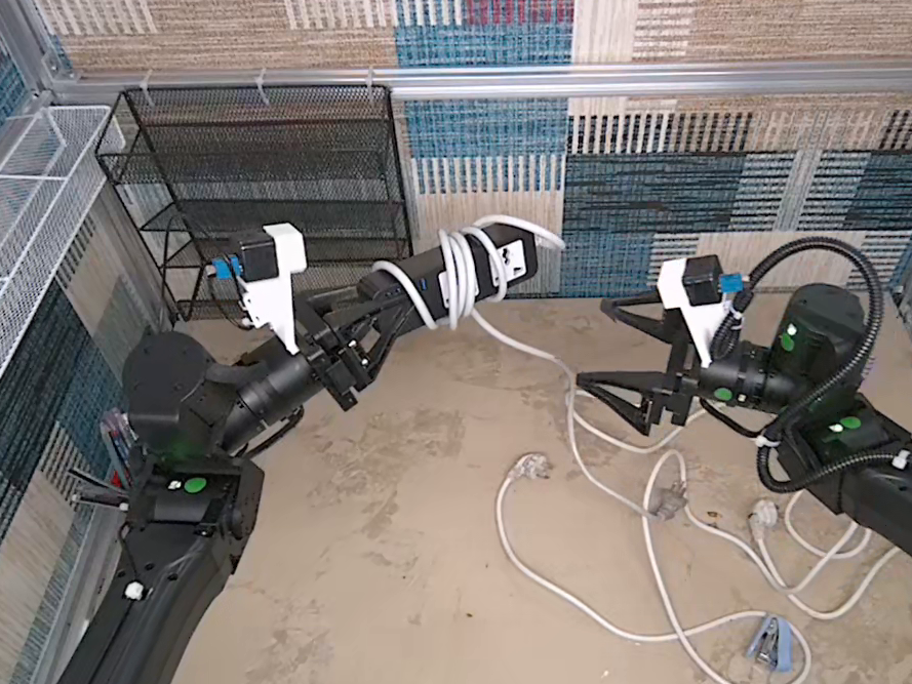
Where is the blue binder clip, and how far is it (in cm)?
(774, 644), 86.5 cm
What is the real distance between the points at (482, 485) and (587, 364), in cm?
25.7
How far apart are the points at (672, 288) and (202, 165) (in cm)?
74.1
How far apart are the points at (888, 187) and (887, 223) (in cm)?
6.9
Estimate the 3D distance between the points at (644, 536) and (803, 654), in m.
0.216
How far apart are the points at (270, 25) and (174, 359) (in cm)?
56.0
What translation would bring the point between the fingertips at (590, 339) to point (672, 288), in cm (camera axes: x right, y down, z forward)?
5.6, -3.7, -9.1
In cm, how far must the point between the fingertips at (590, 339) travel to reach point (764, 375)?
15.6
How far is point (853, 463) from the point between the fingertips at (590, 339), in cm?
24.5
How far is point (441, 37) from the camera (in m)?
0.932
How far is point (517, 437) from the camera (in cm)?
108.5
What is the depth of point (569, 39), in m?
0.938
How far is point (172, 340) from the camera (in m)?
0.531
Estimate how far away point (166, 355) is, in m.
0.528
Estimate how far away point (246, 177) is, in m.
1.083
